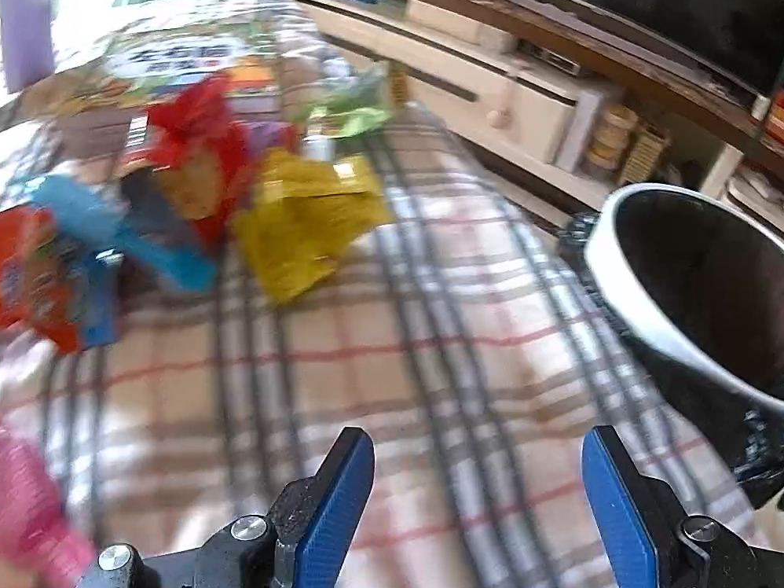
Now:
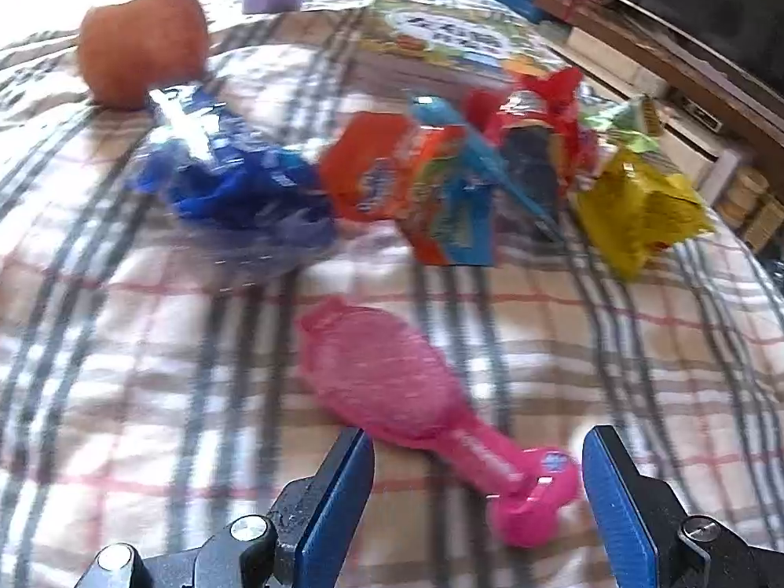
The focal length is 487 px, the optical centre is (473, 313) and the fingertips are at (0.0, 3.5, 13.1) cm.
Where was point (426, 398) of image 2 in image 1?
[10, 515]
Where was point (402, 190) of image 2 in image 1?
[26, 285]
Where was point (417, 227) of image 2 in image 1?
[46, 318]
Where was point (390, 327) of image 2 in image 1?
out of view
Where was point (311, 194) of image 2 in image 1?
out of view
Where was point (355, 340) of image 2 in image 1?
out of view
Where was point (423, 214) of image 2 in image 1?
[51, 302]
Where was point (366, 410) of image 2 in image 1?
out of view
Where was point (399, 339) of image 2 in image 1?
[1, 456]
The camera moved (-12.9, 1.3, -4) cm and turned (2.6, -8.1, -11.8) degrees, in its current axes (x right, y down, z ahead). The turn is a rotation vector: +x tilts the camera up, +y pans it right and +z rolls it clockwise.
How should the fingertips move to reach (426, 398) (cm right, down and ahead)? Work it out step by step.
In image 1: (10, 515)
Lens distortion: too large to triangulate
Depth by eye ~ 14.9 cm
Right of the camera = (x - centre x) * depth / focal length = (426 - 473) * 14.9 / 487 = -1.4 cm
Down from the camera = (y - centre y) * depth / focal length = (398 - 313) * 14.9 / 487 = 2.6 cm
Offset = (right, down, depth) - fingertips = (-1.4, 2.6, 14.9) - (0.0, 3.5, 13.1) = (-1.4, -0.9, 1.8) cm
Would the fingertips close on that exact spot? no
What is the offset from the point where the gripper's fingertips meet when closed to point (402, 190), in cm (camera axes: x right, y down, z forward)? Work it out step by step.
In image 1: (26, 285)
Lens distortion: too large to triangulate
Depth by eye ~ 20.1 cm
Right of the camera = (x - centre x) * depth / focal length = (402 - 473) * 20.1 / 487 = -2.9 cm
Down from the camera = (y - centre y) * depth / focal length = (190 - 313) * 20.1 / 487 = -5.1 cm
Offset = (right, down, depth) - fingertips = (-2.9, -5.1, 20.1) - (0.0, 3.5, 13.1) = (-2.9, -8.6, 7.0) cm
Would the fingertips close on that exact spot? no
